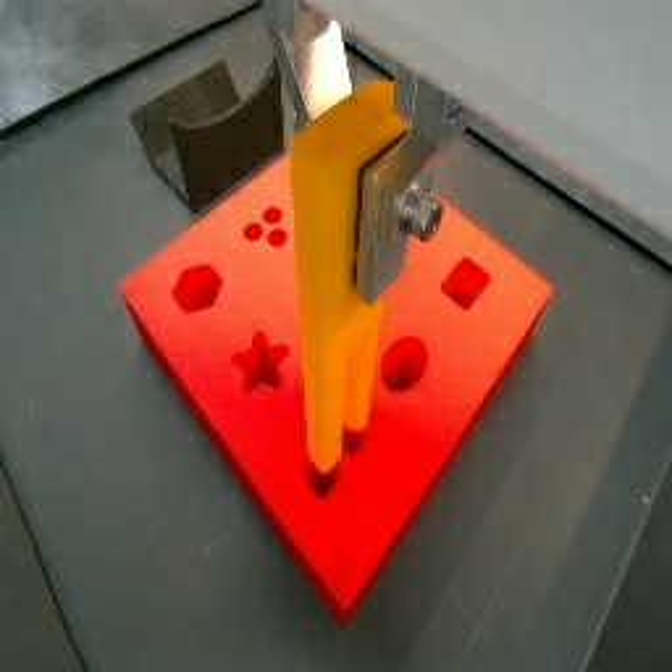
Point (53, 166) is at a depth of 43.7 centimetres.
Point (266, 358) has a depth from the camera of 28.0 centimetres.
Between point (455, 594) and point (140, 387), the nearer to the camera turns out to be point (455, 594).
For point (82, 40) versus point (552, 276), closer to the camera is point (552, 276).
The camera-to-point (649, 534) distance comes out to 26.6 centimetres.
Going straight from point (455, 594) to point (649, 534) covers 13.3 centimetres.
